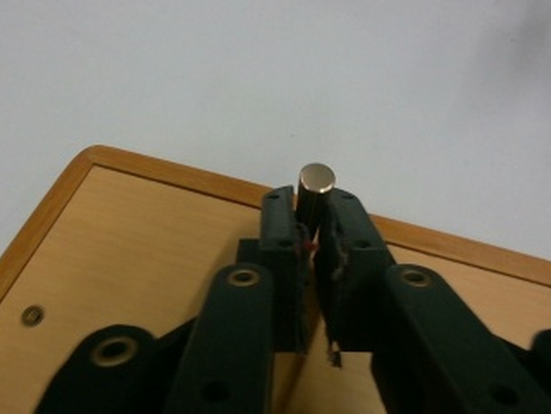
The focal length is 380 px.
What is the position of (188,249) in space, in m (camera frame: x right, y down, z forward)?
(-0.029, 0.014, 0.125)

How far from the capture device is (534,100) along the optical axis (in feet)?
0.612

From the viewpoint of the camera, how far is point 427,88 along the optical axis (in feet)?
0.621

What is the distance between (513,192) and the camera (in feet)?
0.516

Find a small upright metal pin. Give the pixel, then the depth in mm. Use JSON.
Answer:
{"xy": [317, 183], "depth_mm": 87}

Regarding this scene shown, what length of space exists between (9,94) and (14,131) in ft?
0.090

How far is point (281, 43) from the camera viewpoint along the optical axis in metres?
0.206

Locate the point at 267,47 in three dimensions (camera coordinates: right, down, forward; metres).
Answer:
(-0.004, -0.087, 0.204)

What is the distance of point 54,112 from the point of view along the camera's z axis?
17.5cm

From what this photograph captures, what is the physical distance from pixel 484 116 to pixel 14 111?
22.5 cm

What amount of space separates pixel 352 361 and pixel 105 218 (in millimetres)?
93

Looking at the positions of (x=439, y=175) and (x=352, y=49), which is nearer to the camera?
(x=439, y=175)

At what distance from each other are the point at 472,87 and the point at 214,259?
0.161 metres

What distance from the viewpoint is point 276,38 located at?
0.208 meters

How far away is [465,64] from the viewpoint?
200mm

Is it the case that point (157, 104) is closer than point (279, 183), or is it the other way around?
point (279, 183)

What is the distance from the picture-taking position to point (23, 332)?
112 millimetres
